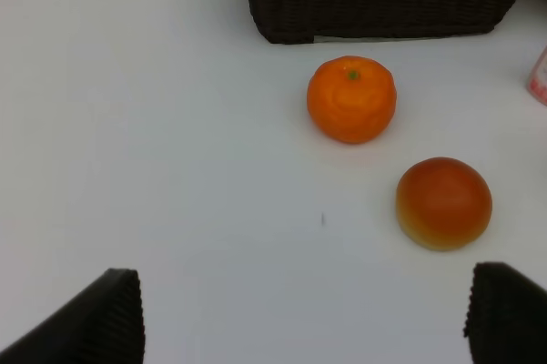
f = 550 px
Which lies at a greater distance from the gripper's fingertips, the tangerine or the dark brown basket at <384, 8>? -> The dark brown basket.
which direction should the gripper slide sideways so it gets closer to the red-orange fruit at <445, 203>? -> Right.
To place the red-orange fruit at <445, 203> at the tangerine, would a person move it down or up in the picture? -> Up.
